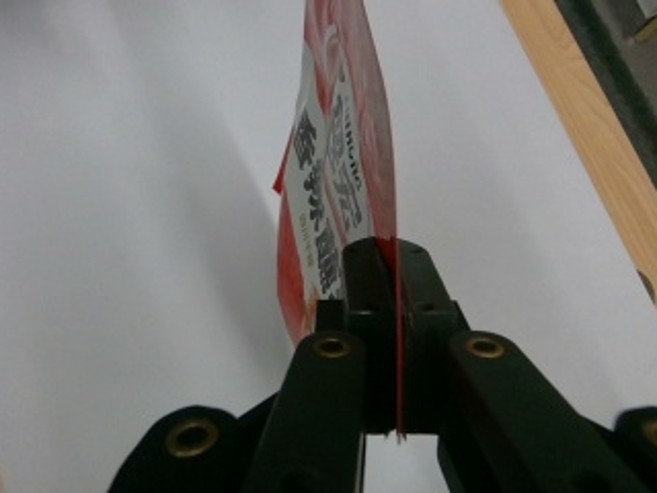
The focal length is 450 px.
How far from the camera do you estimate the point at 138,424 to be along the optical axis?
29.0 cm

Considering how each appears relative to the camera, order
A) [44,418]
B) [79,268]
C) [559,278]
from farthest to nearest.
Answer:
[559,278]
[79,268]
[44,418]

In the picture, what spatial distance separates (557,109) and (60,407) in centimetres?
48.6

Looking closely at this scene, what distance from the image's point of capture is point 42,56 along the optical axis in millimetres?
338

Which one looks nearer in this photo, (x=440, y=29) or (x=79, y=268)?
(x=79, y=268)

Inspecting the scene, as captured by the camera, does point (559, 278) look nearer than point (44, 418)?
No

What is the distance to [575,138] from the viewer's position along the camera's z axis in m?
0.430

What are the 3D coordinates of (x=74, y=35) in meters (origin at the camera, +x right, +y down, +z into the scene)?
(-0.195, -0.162, 0.347)

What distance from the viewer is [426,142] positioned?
378 millimetres

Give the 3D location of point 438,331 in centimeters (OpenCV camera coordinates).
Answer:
(1.9, 1.5, 7.8)

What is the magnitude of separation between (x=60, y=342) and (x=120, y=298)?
0.145 ft

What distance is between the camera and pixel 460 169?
0.378m

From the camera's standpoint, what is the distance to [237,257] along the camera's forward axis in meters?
0.327

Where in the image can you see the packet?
(343, 175)

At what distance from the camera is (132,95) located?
34.3 cm

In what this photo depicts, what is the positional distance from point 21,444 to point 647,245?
527 millimetres

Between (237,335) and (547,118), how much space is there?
0.336 m

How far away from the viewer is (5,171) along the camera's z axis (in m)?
0.313
